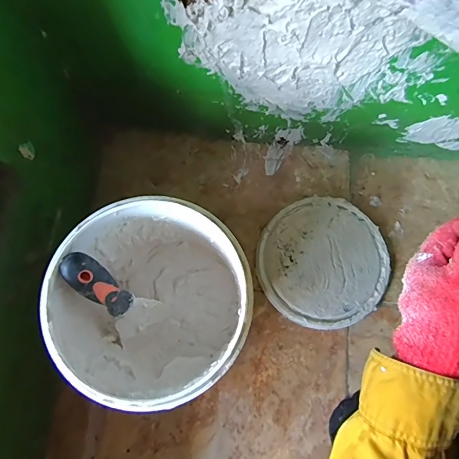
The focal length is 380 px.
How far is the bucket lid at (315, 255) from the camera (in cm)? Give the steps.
Endpoints: (255, 262), (390, 262)
Real size ≈ 18.5 cm
Size in pixels = 390 - 255 = 135 px
Distance from the camera = focal length × real size / size in pixels = 380 × 18.5 / 135 = 52.1 cm
